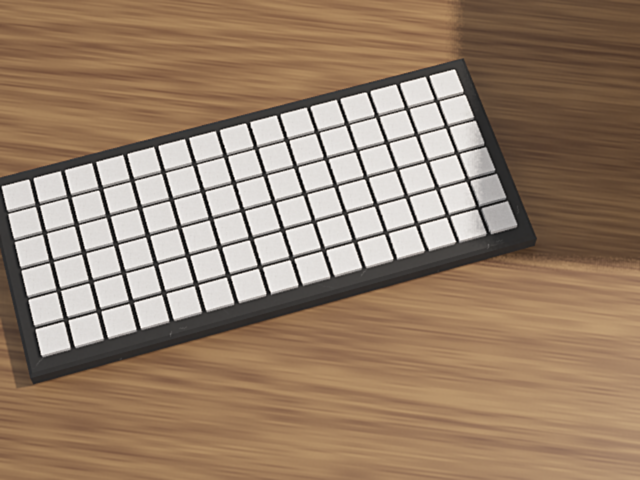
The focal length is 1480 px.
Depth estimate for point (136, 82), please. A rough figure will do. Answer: approximately 92 cm
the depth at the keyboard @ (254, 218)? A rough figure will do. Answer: approximately 86 cm
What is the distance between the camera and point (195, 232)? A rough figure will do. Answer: approximately 86 cm
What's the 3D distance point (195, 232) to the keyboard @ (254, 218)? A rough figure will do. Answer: approximately 4 cm
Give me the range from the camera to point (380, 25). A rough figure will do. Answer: approximately 94 cm
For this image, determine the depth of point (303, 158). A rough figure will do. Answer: approximately 88 cm
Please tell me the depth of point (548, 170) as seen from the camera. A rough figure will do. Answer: approximately 90 cm
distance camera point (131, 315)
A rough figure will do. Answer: approximately 84 cm
